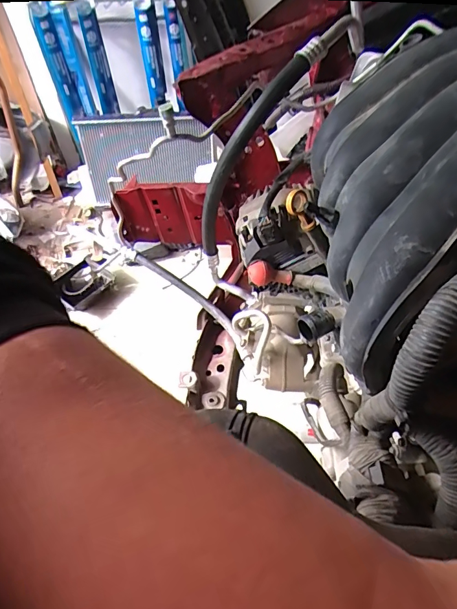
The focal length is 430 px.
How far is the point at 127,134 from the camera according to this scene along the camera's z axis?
1.928m

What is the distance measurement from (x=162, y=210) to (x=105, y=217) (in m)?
1.284

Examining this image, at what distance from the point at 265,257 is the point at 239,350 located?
0.880 ft

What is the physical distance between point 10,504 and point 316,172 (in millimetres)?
462

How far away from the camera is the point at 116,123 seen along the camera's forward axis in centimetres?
183.8

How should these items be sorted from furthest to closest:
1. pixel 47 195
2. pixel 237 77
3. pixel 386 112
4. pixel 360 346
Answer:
pixel 47 195
pixel 237 77
pixel 386 112
pixel 360 346

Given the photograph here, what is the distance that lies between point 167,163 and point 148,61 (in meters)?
1.188

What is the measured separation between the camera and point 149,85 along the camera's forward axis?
1896 mm

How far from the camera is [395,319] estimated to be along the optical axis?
28.6 centimetres

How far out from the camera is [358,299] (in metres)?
0.305

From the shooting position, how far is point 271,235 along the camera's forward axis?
534 mm

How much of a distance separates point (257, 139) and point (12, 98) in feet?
5.578

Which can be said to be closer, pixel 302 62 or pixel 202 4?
pixel 302 62

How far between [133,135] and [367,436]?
6.233 feet

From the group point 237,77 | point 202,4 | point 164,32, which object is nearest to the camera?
point 237,77

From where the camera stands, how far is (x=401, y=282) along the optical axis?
289 millimetres

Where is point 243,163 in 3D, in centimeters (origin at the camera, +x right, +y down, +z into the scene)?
(2.5, -22.8, 69.1)

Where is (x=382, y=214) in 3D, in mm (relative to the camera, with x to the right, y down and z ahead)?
(123, -72, 341)

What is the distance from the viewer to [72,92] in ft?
6.228

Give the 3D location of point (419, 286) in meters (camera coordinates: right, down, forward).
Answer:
(0.127, -0.012, 0.284)

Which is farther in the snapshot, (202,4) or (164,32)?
(164,32)

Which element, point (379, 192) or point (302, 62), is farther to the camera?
point (302, 62)

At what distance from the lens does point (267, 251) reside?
0.551 m
